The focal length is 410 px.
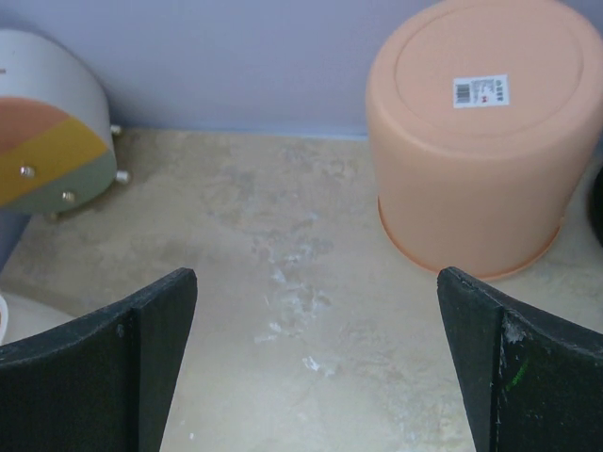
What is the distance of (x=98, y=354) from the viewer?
0.083 metres

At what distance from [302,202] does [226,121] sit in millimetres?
223

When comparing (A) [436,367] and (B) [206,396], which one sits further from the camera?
(B) [206,396]

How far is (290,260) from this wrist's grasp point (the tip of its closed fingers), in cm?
44.5

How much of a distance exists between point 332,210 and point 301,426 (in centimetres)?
29.5

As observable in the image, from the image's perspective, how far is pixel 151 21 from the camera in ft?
1.868

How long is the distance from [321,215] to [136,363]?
51.7cm

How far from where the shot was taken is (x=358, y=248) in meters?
0.570

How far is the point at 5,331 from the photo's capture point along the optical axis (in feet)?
1.426

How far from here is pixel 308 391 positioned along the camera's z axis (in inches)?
20.00

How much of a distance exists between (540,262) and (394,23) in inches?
13.31

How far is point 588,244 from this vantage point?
1.575 feet

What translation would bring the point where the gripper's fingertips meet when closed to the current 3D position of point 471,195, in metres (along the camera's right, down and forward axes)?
(0.137, -0.043, 0.184)

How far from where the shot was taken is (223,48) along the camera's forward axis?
0.577 meters

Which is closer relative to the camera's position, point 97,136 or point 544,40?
point 544,40

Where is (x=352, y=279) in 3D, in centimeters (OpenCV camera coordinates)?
(7.0, 7.3, 55.2)

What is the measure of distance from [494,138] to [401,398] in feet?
1.047

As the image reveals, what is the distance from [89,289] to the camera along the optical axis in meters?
0.680

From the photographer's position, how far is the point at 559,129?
0.968 feet

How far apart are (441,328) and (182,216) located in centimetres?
44.2

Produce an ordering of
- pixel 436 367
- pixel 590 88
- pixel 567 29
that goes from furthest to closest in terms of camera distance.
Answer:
pixel 436 367 > pixel 567 29 > pixel 590 88

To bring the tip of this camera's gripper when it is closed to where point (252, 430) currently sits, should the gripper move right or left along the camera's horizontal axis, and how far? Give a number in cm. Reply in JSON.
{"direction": "left", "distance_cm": 6.6}

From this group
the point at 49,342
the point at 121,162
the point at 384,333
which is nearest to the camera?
the point at 49,342

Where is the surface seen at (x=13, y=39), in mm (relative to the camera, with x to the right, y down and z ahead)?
(-430, -280, 625)

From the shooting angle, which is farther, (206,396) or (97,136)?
(97,136)

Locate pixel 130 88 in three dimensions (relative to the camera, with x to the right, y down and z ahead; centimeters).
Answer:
(-29.9, -24.0, 72.5)

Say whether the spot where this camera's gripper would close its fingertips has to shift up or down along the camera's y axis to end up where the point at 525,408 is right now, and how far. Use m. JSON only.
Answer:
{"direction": "down", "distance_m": 0.022}
